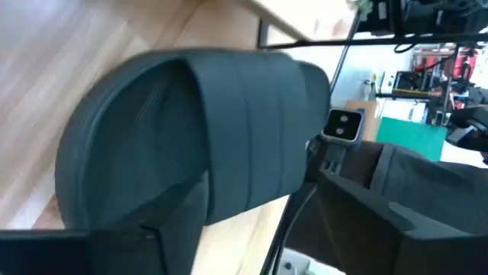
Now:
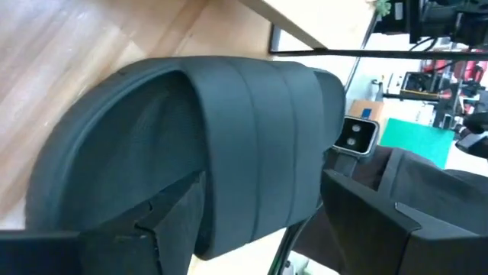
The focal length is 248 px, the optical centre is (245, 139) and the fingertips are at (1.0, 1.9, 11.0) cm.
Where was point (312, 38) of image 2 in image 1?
[296, 30]
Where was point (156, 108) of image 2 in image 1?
[159, 94]
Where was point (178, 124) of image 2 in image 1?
[179, 106]
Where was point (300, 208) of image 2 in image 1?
[289, 183]
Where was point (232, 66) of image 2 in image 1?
[226, 56]
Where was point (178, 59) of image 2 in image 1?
[178, 49]
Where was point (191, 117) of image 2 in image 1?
[190, 102]
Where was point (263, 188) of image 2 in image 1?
[255, 170]
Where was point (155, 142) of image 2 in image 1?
[159, 129]
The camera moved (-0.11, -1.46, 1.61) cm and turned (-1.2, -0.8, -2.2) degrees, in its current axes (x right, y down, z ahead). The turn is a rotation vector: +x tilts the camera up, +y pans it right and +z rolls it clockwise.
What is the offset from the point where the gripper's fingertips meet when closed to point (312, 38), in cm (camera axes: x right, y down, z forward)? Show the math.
Same point in image 1: (296, 30)
Lens distortion: small, but there's too little parallax to triangulate reliably
Depth ≈ 14.8 cm
Right of the camera = (x - centre x) * depth / focal length = (312 - 245) * 14.8 / 248 = 4.0 cm
Down from the camera = (y - centre y) * depth / focal length = (38 - 139) * 14.8 / 248 = -6.0 cm
From the fingertips = (right, down, depth) - fingertips = (4.0, -6.0, 14.8) - (1.0, 1.9, 11.0) = (3.0, -7.9, 3.8) cm
Between the fingers? no
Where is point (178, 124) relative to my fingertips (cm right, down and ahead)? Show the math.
Same point in image 1: (179, 106)
Lens distortion: small
Without the rotation = (179, 106) rotated by (1.2, 0.8, 2.2) degrees = (184, 98)
Shift in y = 98 - 124 = -26 px
Pixels from centre = 98 - 139 = -41 px
Depth = (focal length * move down - pixels from centre * move ahead) / shift = (248 * (-1.46) - (-41) * 1.61) / (-26) = (-362.08 - (-66.01)) / (-26) = -296.07 / (-26) = 11.4 cm
Right of the camera = (x - centre x) * depth / focal length = (178 - 245) * 11.4 / 248 = -3.1 cm
Down from the camera = (y - centre y) * depth / focal length = (124 - 139) * 11.4 / 248 = -0.7 cm
From the fingertips = (right, down, depth) - fingertips = (-3.1, -0.7, 11.4) - (1.0, 1.9, 11.0) = (-4.1, -2.6, 0.4) cm
Between the fingers? no
